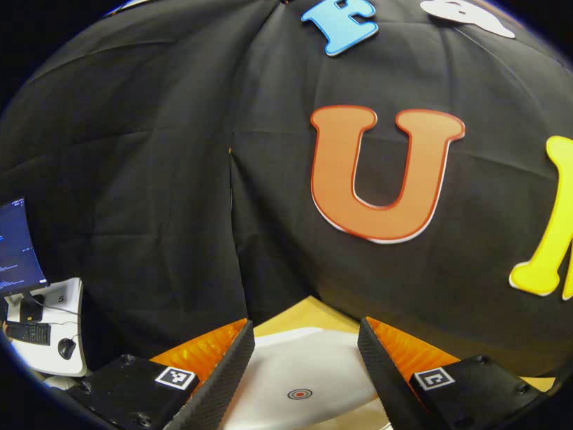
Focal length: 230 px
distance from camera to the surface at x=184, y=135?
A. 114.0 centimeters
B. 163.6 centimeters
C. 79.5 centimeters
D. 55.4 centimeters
D
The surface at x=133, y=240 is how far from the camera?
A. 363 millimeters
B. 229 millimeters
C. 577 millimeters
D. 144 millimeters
C
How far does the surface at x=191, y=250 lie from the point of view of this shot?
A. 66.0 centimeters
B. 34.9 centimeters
A
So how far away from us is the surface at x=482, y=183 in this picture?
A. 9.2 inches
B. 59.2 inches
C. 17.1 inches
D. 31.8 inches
A
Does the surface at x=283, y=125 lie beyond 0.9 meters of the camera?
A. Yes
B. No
B
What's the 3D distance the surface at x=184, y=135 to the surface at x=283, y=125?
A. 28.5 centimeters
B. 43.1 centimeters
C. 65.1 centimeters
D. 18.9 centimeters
A
